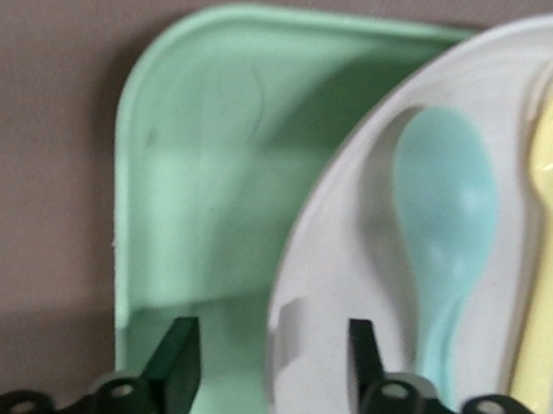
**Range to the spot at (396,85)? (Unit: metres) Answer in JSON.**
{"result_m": 0.165}

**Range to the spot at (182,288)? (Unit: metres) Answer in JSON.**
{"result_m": 0.160}

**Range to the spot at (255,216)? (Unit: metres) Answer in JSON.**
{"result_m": 0.162}

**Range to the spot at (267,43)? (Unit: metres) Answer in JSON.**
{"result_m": 0.147}

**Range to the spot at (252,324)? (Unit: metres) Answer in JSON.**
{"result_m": 0.172}

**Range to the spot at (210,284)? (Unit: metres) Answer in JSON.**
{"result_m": 0.163}

